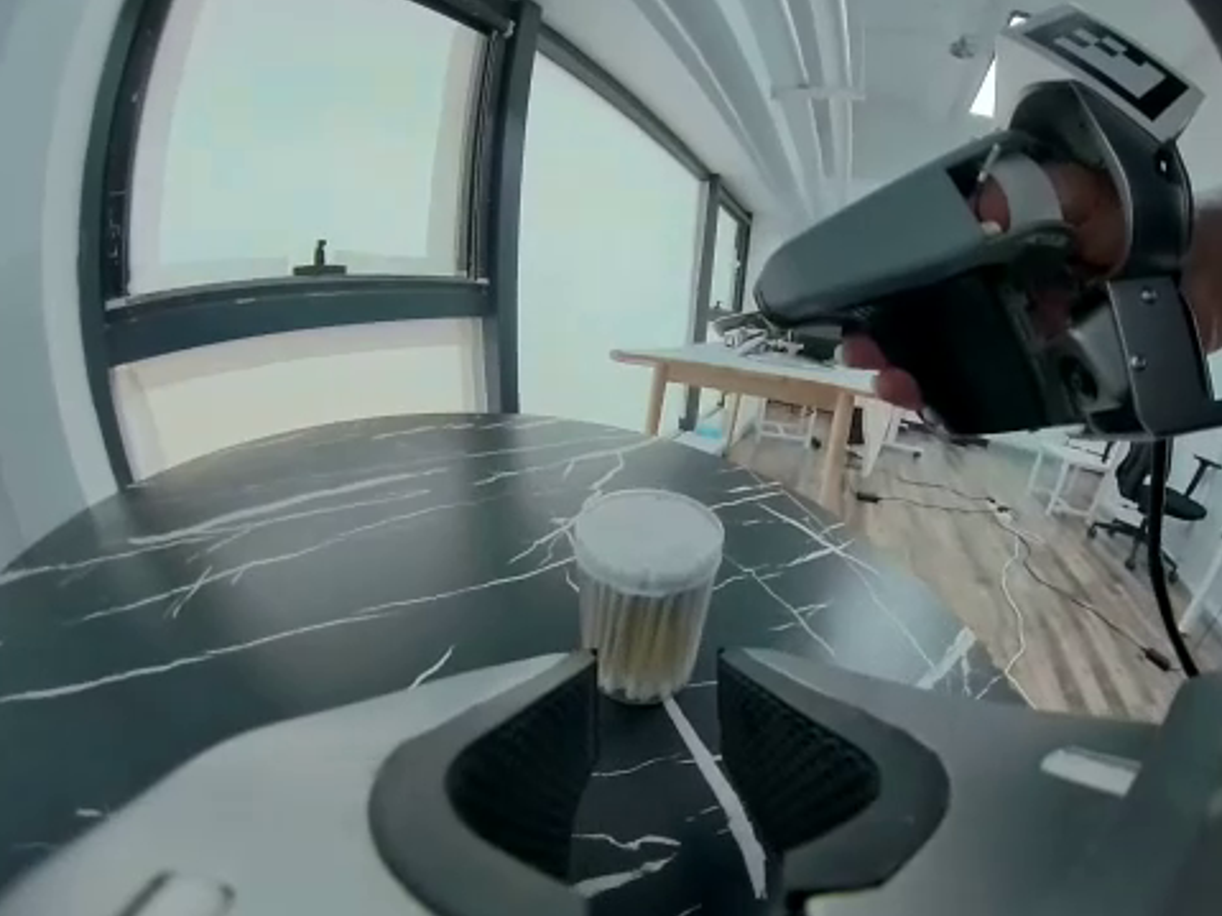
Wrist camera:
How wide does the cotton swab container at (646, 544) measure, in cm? approximately 4.6 centimeters
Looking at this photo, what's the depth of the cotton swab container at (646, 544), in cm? approximately 13.1 centimeters
